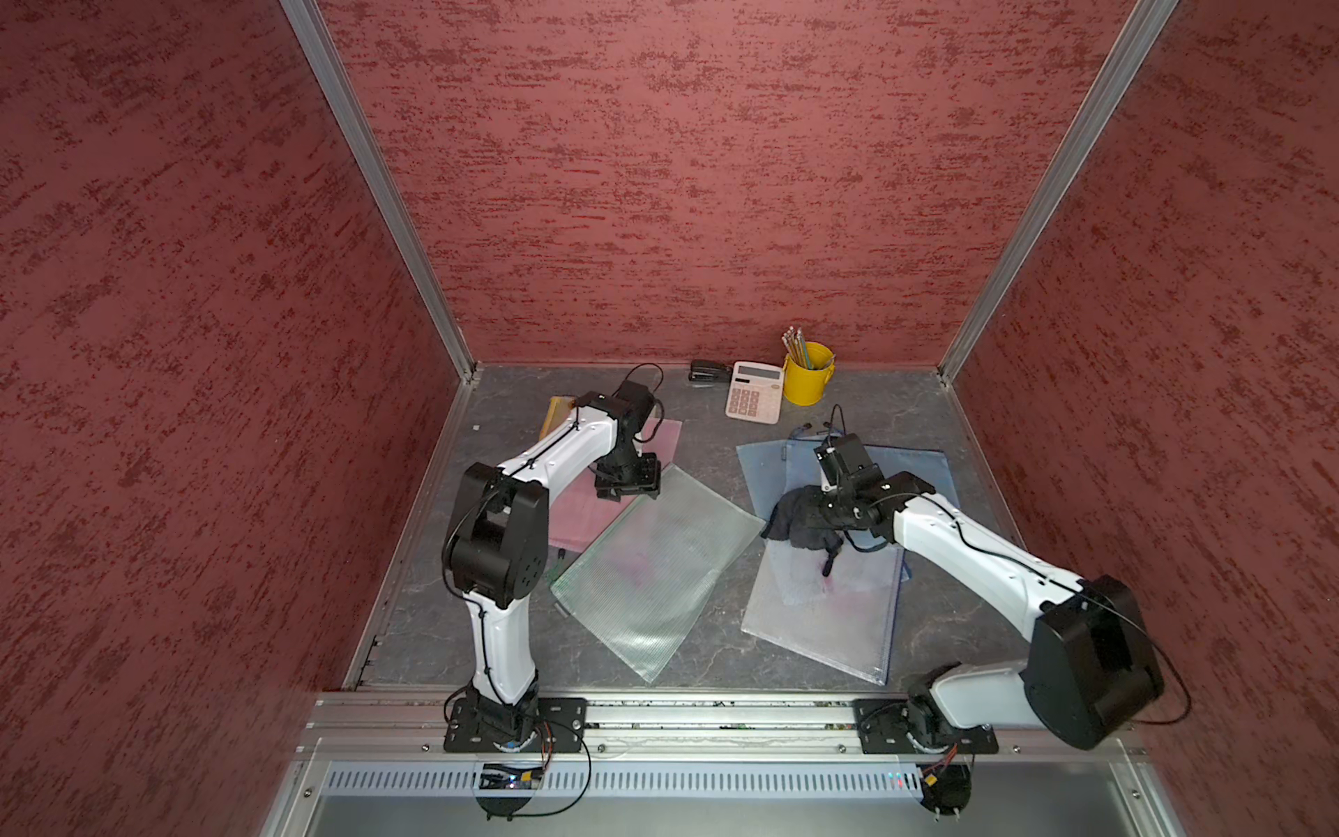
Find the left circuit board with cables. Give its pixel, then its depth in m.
(492, 776), 0.735 m
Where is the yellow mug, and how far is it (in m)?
(804, 384), 1.123 m
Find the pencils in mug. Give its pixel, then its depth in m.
(794, 341), 1.056 m
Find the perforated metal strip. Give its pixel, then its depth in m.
(421, 780), 0.715 m
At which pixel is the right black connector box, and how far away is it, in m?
(951, 786), 0.725 m
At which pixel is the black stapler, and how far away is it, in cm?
(701, 373), 120.5 cm
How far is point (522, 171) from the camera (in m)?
0.895
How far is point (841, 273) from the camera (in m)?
1.055
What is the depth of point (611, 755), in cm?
73.2
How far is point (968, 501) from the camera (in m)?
1.005
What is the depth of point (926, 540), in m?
0.561
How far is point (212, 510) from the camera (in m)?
0.599
